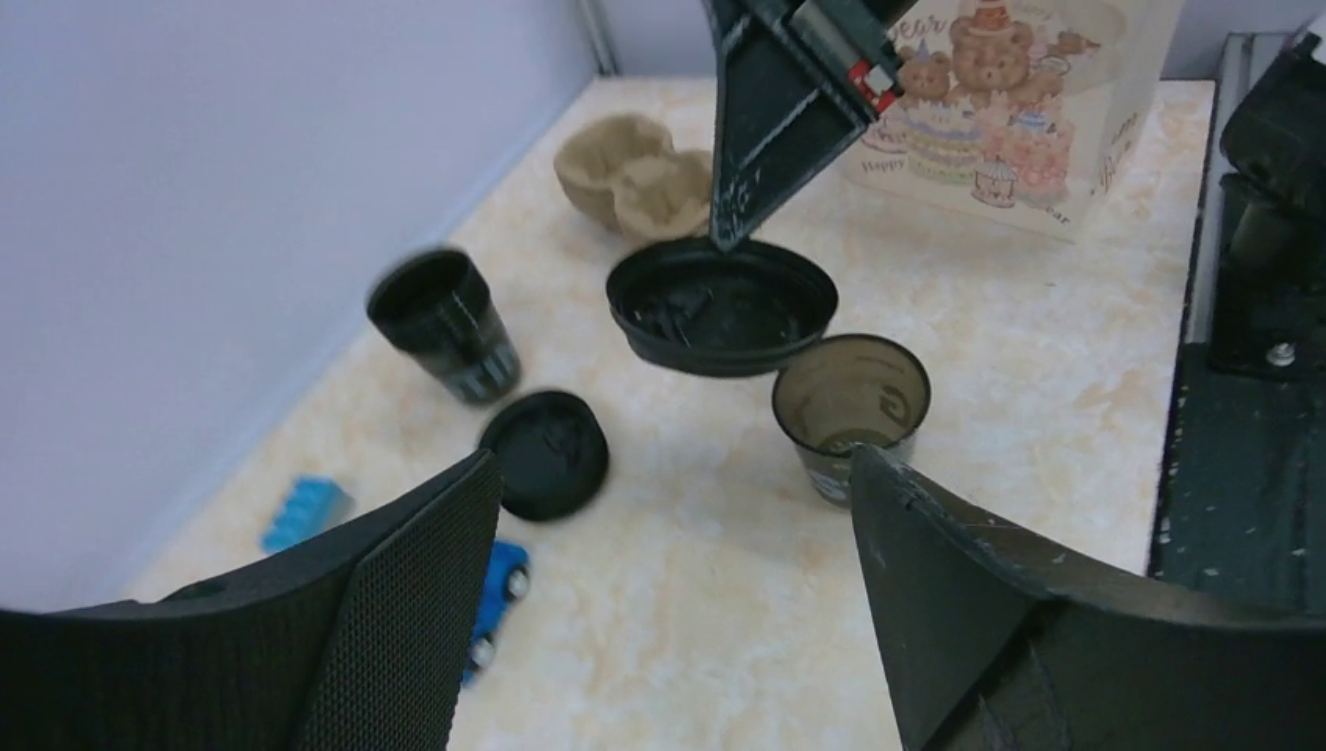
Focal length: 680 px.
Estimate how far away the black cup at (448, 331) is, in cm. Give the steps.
Actual size ≈ 7.3 cm
Edge pixels: (416, 360), (490, 296)
Size in the image = √((490 - 416)² + (360 - 296)²) = 98 px
Depth = focal length × actual size / size in the image = 680 × 7.3 / 98 = 50.7 cm
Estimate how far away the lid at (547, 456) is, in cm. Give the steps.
Actual size ≈ 9.0 cm
Edge pixels: (524, 398), (570, 513)
Size in the image = √((570 - 524)² + (513 - 398)²) = 124 px
Depth = focal length × actual size / size in the image = 680 × 9.0 / 124 = 49.4 cm
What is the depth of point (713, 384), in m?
0.541
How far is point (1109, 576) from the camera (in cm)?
7.9
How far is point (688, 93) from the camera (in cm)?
84.7
